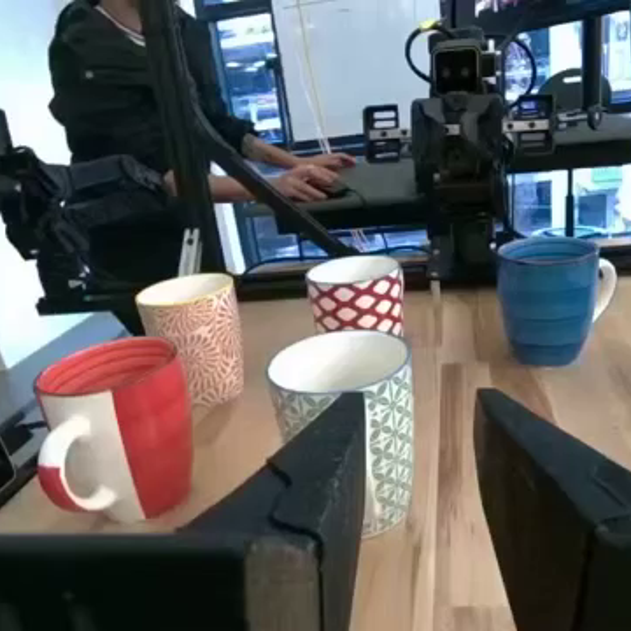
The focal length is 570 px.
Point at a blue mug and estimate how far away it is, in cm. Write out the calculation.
Position in the image: (556, 300)
Edge pixels: (557, 237), (557, 365)
Apparent size = 365 - 237 = 128 px
Real size ≈ 11.6 cm
Depth = focal length × real size / apparent size = 570 × 11.6 / 128 = 51.7 cm
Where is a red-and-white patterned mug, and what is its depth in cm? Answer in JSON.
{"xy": [186, 307], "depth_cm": 47.5}
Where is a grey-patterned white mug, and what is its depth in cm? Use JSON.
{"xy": [342, 361], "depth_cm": 36.9}
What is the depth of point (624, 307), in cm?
62.3
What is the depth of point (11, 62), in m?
2.73
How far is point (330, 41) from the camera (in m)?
3.43
